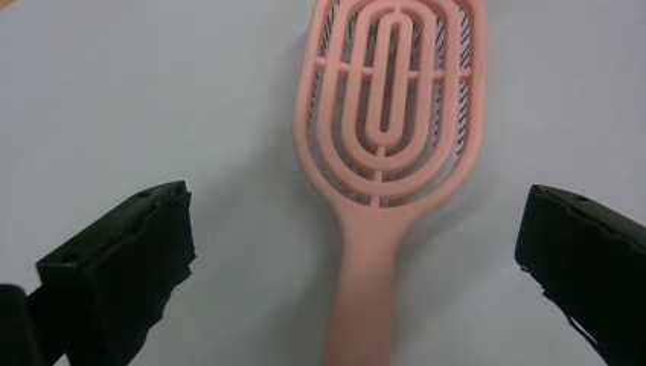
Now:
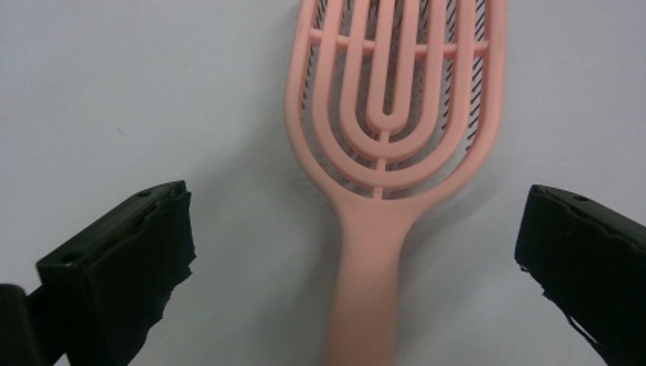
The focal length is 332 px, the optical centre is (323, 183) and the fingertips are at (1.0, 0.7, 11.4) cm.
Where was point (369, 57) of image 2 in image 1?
[368, 81]
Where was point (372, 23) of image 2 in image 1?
[370, 51]
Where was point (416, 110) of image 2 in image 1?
[409, 128]
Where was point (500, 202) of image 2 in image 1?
[487, 211]
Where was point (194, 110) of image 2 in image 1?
[208, 127]
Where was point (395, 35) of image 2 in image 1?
[390, 63]
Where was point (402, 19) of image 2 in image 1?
[397, 47]
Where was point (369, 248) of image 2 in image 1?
[367, 253]
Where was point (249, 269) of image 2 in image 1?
[253, 272]
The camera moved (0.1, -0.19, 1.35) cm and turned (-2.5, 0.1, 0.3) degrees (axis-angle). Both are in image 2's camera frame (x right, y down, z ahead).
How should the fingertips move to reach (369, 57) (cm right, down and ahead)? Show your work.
In image 1: (368, 81)
Lens distortion: small
With the camera's turn undone = (368, 81) rotated by (2.5, -0.1, -0.3) degrees = (367, 65)
Parallax in y = 65 - 57 = 8 px, too small to triangulate
Estimated depth ~ 12.2 cm
Right of the camera = (x - centre x) * depth / focal length = (369 - 323) * 12.2 / 332 = 1.7 cm
Down from the camera = (y - centre y) * depth / focal length = (57 - 183) * 12.2 / 332 = -4.6 cm
From the fingertips = (right, down, depth) - fingertips = (1.7, -4.6, 12.2) - (1.0, 0.7, 11.4) = (0.7, -5.3, 0.8) cm
Between the fingers? no
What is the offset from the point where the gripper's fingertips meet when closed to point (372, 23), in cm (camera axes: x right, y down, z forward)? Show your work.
In image 1: (370, 51)
Lens distortion: small
With the camera's turn undone = (370, 51) rotated by (2.5, -0.1, -0.3) degrees = (370, 34)
Parallax in y = 34 - 23 = 11 px
Pixels from centre = 34 - 183 = -149 px
Depth = (focal length * move down - pixels from centre * move ahead) / parallax = (332 * (-0.19) - (-149) * 1.35) / 11 = (-63.08 - (-201.15)) / 11 = 138.07 / 11 = 12.6 cm
Right of the camera = (x - centre x) * depth / focal length = (372 - 323) * 12.6 / 332 = 1.9 cm
Down from the camera = (y - centre y) * depth / focal length = (23 - 183) * 12.6 / 332 = -6.1 cm
From the fingertips = (right, down, depth) - fingertips = (1.9, -6.1, 12.6) - (1.0, 0.7, 11.4) = (0.9, -6.8, 1.2) cm
Between the fingers? no
